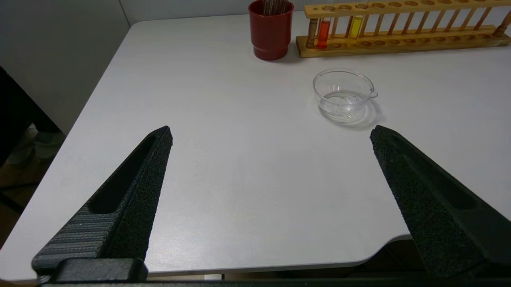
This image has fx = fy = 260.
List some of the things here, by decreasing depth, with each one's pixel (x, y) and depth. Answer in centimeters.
1. wooden test tube rack: [395, 26], 54.7 cm
2. yellow test tube: [357, 21], 47.1 cm
3. red cup: [270, 35], 46.4 cm
4. clear glass dish: [341, 95], 41.5 cm

